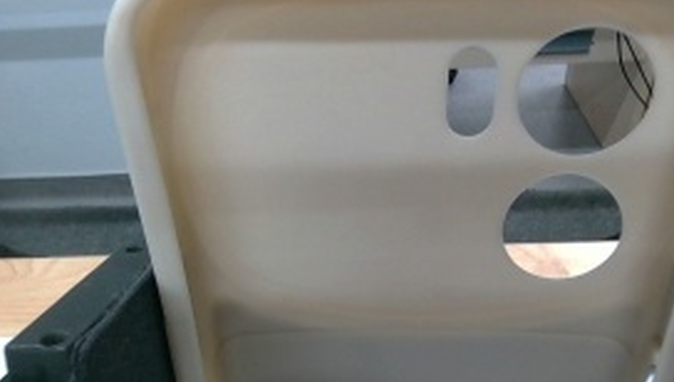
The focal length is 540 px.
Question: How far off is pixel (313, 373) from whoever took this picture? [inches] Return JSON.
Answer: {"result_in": 3.3}

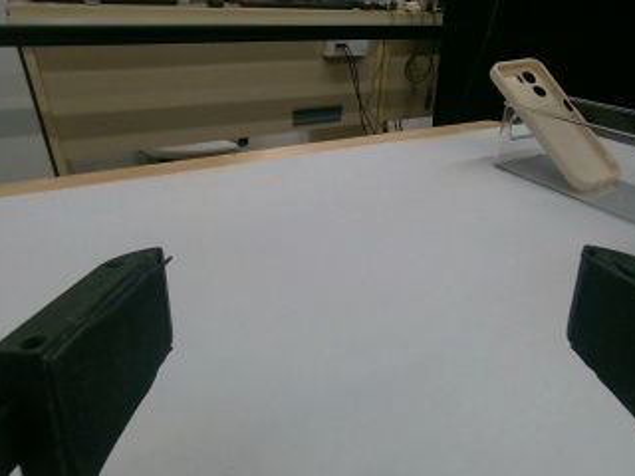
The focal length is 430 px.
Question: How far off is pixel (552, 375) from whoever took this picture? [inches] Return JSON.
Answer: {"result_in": 8.6}

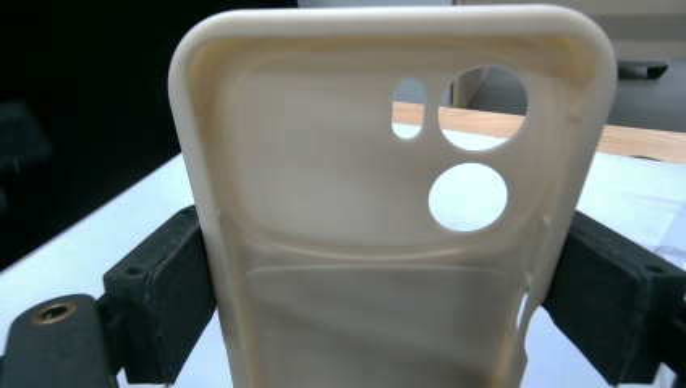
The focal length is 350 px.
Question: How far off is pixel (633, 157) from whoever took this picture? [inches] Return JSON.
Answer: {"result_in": 14.2}

